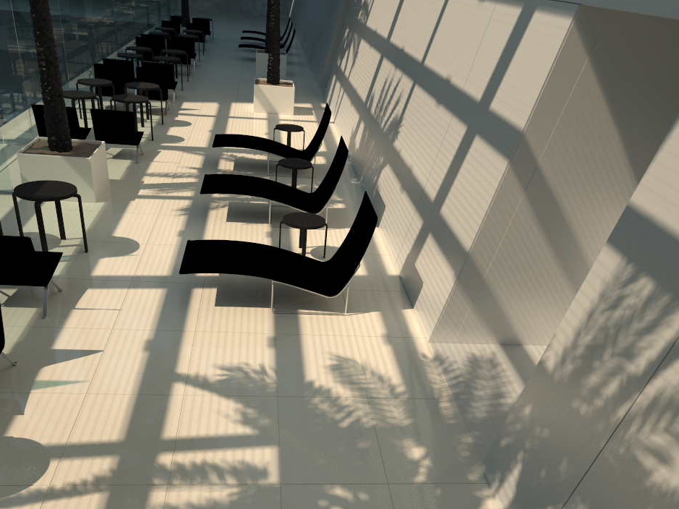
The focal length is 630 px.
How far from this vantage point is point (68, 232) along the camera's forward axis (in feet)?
28.1

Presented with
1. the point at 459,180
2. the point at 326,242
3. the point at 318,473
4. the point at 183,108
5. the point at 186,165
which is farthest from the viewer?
the point at 183,108

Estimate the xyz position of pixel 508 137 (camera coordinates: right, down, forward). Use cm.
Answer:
(158, -107, 617)

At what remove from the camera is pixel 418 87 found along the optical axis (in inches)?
382

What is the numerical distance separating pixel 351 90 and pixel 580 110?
32.0 feet

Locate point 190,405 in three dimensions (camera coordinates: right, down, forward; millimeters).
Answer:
(-1284, 1290, 5290)

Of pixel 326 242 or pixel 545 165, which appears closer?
pixel 545 165

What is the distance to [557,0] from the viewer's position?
236 inches

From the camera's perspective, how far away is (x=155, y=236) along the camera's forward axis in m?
8.69

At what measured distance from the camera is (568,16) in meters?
5.70

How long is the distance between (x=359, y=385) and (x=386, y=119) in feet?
20.8

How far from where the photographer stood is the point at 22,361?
5691mm

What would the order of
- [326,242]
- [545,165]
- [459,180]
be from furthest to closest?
1. [326,242]
2. [459,180]
3. [545,165]

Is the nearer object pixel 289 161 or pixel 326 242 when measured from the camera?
pixel 326 242

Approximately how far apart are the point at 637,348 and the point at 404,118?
692 centimetres

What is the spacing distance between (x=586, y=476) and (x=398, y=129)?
727 centimetres

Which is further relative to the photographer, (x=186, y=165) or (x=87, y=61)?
(x=87, y=61)

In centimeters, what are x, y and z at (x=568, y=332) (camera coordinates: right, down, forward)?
(157, 53, 430)

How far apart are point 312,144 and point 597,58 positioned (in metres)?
7.14

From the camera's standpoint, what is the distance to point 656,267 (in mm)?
3668

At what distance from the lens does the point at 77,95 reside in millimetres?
12693

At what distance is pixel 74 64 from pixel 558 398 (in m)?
13.5

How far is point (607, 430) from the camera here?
3614 millimetres
